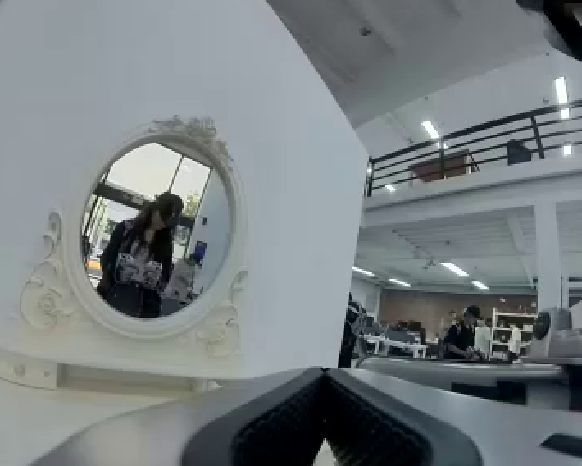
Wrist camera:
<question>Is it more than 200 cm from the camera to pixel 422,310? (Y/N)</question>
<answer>Y</answer>
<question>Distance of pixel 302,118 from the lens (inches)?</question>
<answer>42.3</answer>
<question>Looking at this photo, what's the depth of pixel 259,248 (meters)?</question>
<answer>0.886</answer>
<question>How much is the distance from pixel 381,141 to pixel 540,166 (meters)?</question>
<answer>3.815</answer>
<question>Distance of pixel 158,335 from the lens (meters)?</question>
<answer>0.654</answer>
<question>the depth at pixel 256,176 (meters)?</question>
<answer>0.900</answer>
